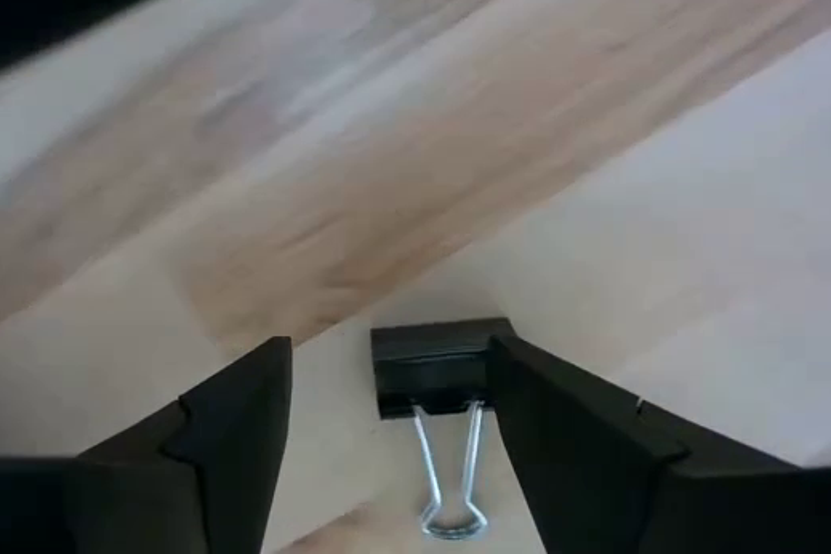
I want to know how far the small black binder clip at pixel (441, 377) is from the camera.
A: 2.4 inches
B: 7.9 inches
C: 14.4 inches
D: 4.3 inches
D
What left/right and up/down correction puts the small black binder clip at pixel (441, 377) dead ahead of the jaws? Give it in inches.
0.4 inches right, then 0.1 inches down
